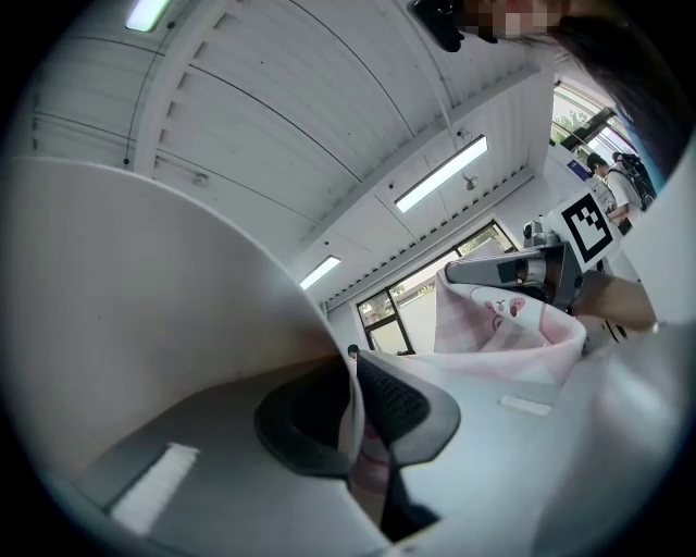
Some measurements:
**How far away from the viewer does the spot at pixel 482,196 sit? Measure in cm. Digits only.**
218

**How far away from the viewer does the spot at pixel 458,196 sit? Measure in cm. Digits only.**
207

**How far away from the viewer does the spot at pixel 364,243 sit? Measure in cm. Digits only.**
248

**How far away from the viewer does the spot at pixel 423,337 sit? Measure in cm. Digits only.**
281

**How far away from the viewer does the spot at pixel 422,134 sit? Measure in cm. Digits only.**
120

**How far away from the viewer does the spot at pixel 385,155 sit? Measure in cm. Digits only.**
138

